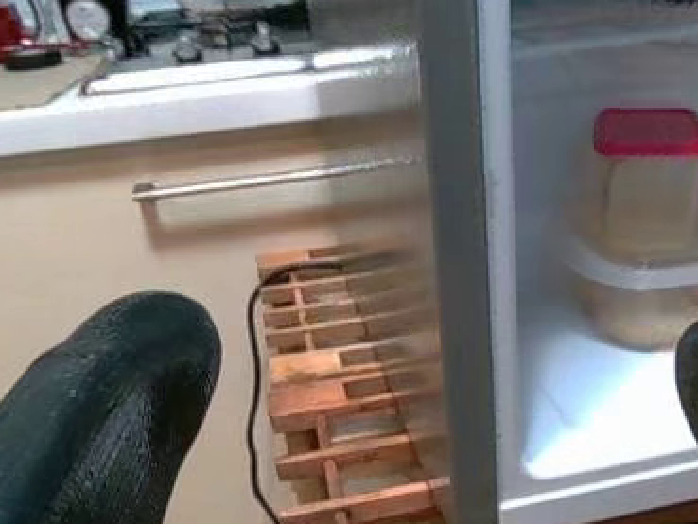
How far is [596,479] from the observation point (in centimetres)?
37.9

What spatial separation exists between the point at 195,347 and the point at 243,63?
2.362 feet

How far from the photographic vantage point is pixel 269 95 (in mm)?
704

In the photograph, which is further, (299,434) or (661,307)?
(299,434)

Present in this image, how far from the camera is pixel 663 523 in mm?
394

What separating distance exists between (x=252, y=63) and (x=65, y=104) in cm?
18.3

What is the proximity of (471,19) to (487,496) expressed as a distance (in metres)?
0.220

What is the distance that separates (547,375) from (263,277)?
36.5 cm

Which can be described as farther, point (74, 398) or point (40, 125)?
point (40, 125)

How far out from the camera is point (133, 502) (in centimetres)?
7.8

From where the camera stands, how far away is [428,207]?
0.309m

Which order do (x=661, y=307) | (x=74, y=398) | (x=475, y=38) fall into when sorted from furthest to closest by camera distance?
1. (x=661, y=307)
2. (x=475, y=38)
3. (x=74, y=398)

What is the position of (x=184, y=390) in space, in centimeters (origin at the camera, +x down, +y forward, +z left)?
(1.5, 8.9, 1.9)

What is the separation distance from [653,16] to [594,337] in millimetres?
196

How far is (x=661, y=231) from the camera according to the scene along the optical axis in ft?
1.473

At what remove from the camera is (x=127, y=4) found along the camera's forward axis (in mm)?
1046

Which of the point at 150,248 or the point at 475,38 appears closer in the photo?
the point at 475,38

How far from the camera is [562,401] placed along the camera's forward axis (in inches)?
16.86

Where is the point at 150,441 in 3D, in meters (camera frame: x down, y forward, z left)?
(0.018, 0.080, 0.020)

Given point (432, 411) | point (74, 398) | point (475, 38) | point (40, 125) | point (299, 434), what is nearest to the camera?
point (74, 398)

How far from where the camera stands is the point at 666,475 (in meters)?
0.379

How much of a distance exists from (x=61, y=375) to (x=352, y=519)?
0.367 meters

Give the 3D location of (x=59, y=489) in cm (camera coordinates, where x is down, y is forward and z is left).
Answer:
(1.8, 6.3, 2.3)
